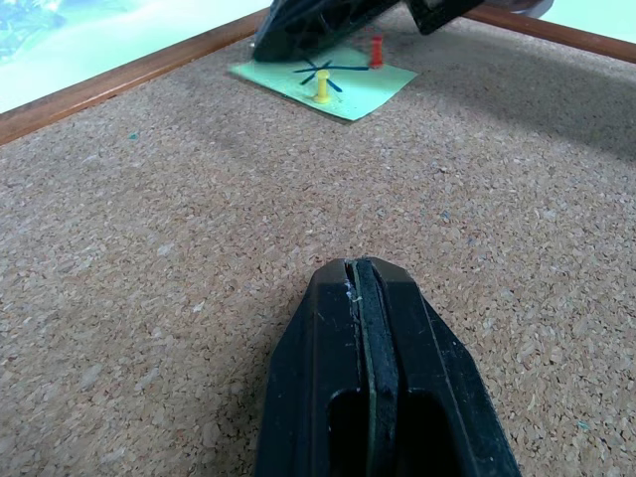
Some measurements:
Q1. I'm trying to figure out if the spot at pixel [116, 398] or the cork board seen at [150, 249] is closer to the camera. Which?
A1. the spot at pixel [116, 398]

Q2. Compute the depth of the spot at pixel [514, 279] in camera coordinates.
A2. 10.9 centimeters

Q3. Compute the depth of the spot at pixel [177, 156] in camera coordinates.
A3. 14.5 centimeters

